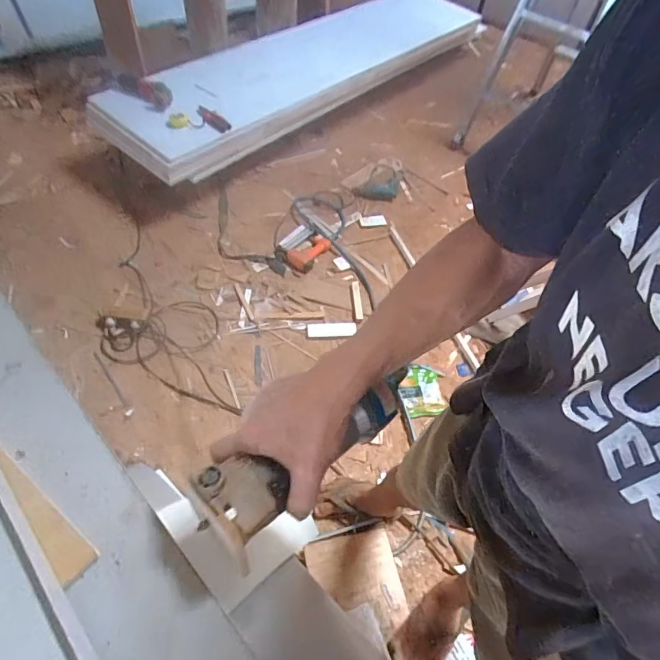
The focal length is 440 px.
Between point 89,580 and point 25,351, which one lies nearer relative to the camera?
point 89,580

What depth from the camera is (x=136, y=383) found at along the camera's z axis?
1430 mm

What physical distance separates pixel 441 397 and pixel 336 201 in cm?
115.9

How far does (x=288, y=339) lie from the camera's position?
1556mm

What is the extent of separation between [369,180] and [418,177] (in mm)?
260

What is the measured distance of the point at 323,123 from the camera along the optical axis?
240.3 centimetres

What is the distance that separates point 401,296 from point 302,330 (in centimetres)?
118.3

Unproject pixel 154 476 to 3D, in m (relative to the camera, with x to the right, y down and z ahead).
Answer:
(-0.479, 0.400, 1.203)

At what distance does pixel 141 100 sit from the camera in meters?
1.869

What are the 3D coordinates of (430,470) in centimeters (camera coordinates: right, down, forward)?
(16.1, 22.4, 70.4)

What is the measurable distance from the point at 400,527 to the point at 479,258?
39.69 inches

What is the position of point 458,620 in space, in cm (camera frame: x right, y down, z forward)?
(30.0, 67.8, 103.0)

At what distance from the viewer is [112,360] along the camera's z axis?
146.4 cm

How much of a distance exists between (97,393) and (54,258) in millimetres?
608

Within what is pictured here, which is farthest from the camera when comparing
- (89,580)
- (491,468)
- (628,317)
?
(491,468)

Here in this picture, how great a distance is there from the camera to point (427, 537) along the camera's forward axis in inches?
46.86

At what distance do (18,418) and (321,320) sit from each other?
119.8 centimetres

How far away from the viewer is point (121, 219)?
1889mm

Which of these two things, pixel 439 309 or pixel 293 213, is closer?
pixel 439 309

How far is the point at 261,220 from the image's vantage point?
6.641 feet

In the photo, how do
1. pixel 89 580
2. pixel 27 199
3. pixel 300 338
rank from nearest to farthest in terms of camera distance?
1. pixel 89 580
2. pixel 300 338
3. pixel 27 199

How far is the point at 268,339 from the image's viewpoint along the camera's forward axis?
155.0 cm

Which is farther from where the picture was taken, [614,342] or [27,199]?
[27,199]
